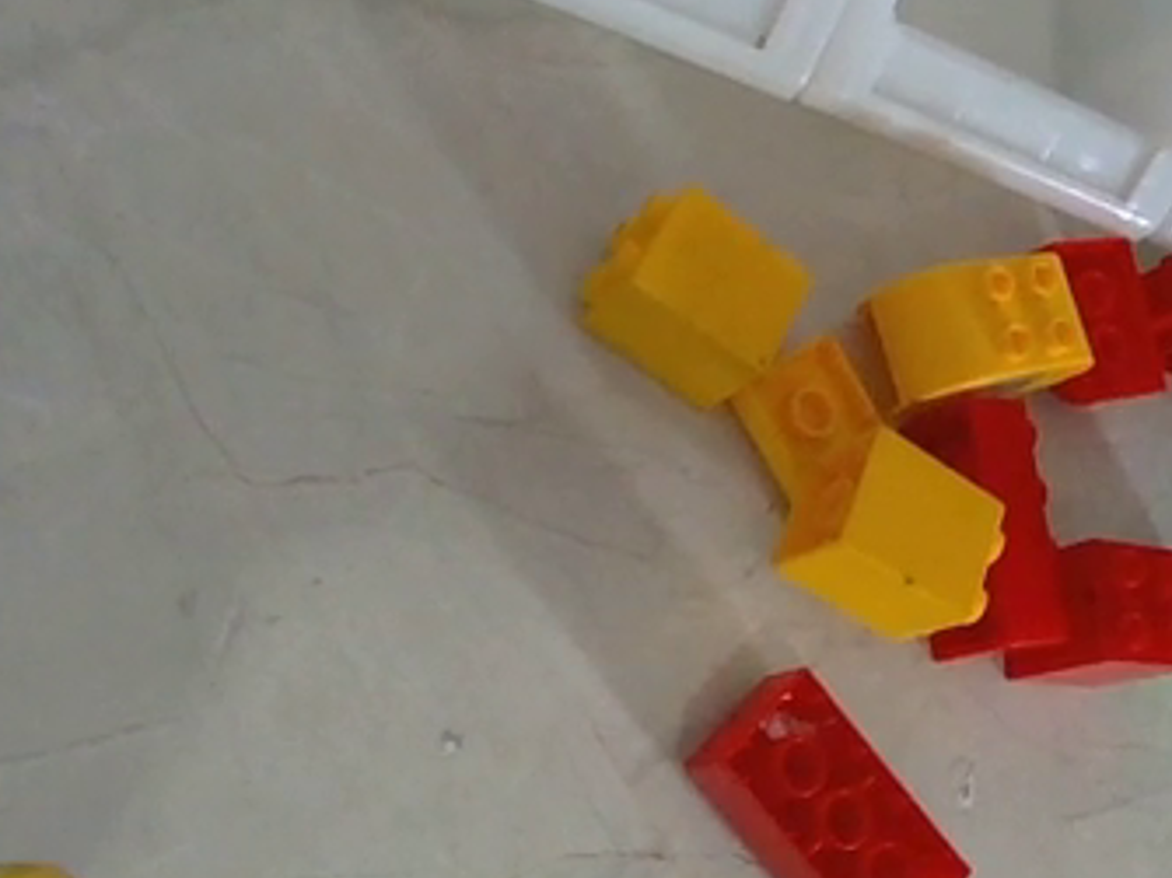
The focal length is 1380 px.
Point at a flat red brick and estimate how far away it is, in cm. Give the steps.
Position in the image: (827, 816)
Edge pixels: (771, 874), (893, 774)
Size in pixels = √((893 − 771)² + (874 − 774)²) = 158 px
Actual size ≈ 3.6 cm
Depth = focal length × actual size / size in pixels = 1380 × 3.6 / 158 = 31.4 cm
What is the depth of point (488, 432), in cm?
31.4
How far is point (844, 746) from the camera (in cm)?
31.3
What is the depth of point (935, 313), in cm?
35.0
